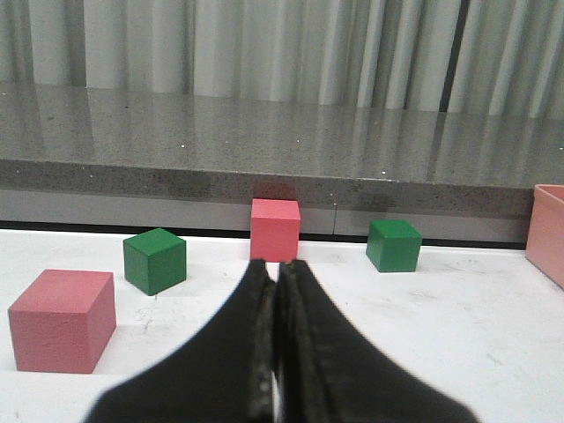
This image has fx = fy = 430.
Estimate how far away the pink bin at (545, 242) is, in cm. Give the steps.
Real size ~ 11.6 cm
Opposite edges: (545, 184), (545, 272)
Size in the image = 272 - 184 = 88 px
Distance from the camera = focal length * real size / size in the image = 430 * 11.6 / 88 = 56.7 cm
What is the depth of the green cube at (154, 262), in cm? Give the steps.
Real size ~ 7.1 cm
Opposite edges: (154, 229), (154, 293)
Size in the image = 293 - 229 = 64 px
Distance from the camera = focal length * real size / size in the image = 430 * 7.1 / 64 = 47.7 cm
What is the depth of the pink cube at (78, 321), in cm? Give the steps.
Real size ~ 8.9 cm
Opposite edges: (8, 319), (116, 323)
Size in the image = sqrt((116 - 8)**2 + (323 - 319)**2) = 108 px
Distance from the camera = focal length * real size / size in the image = 430 * 8.9 / 108 = 35.4 cm
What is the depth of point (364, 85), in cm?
116.9
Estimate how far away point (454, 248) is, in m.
0.611
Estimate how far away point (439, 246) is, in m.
0.622
